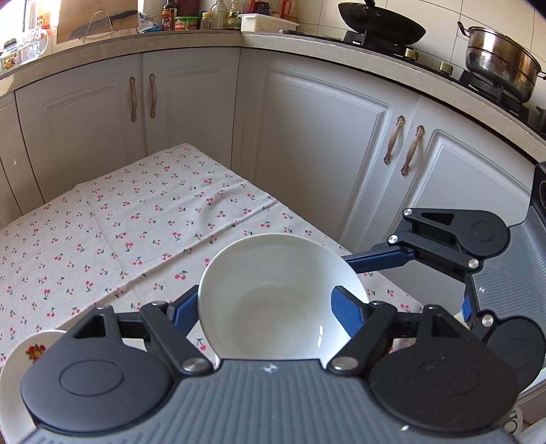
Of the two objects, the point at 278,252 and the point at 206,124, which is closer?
the point at 278,252

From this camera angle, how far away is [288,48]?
23.28 inches

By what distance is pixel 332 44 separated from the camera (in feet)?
1.660

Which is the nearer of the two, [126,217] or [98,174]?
[126,217]

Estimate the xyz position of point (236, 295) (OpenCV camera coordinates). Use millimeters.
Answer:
(-21, 42, 158)

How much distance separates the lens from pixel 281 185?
37.55 inches

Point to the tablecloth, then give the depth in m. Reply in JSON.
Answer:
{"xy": [136, 225], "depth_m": 0.358}

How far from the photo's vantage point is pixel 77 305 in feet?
0.803

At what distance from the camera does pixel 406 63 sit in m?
0.414

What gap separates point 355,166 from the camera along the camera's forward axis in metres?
0.703

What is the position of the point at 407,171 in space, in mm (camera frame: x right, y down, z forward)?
(358, -151, 583)

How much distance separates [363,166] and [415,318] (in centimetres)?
66.7

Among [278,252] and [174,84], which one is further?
[174,84]

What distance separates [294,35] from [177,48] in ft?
1.143

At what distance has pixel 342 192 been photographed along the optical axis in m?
0.777

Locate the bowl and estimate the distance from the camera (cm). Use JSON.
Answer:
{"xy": [273, 301], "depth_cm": 17.4}

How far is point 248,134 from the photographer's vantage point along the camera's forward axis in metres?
0.937

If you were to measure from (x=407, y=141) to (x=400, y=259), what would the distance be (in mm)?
526

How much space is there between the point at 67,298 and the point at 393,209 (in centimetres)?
76.1

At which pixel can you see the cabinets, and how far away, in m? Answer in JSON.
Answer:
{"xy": [307, 130], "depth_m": 0.756}
